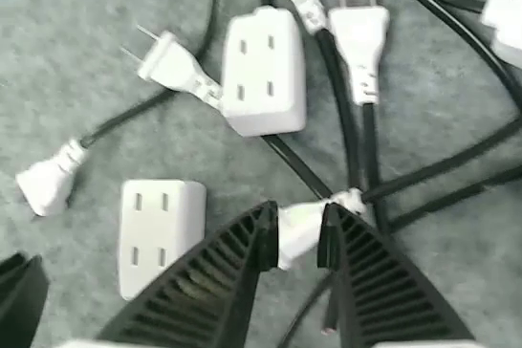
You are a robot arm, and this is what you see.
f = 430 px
Measure longest side of the outlet near (264, 75).
roughly 0.05 m
narrower than 0.05 m, the outlet near (264, 75)? Write 1 for yes and 0 for no.
1
I'd like the distance from the camera to the outlet near (264, 75).
roughly 0.17 m
